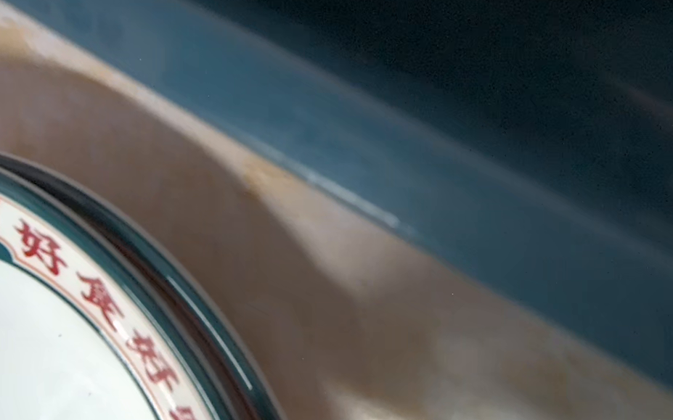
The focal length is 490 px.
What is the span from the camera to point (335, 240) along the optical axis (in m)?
0.115

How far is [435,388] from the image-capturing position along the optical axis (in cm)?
11.7

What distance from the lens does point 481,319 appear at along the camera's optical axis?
0.113m

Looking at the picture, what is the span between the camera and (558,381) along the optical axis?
112 millimetres

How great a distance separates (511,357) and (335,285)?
39mm

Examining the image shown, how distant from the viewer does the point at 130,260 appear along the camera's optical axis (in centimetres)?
9.4

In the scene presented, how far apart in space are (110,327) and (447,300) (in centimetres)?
7.7

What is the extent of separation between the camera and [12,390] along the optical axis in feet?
0.396

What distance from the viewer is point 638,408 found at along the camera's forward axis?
111mm

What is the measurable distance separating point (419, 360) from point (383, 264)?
0.071ft

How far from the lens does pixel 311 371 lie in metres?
0.121

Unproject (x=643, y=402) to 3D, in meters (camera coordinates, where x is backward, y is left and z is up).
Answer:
(-0.110, -0.058, -0.035)

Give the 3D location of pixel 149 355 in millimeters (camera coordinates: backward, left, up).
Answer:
(-106, 43, -31)

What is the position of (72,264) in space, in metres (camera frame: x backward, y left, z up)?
(-0.103, 0.060, -0.012)

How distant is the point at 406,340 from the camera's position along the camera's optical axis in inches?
4.58
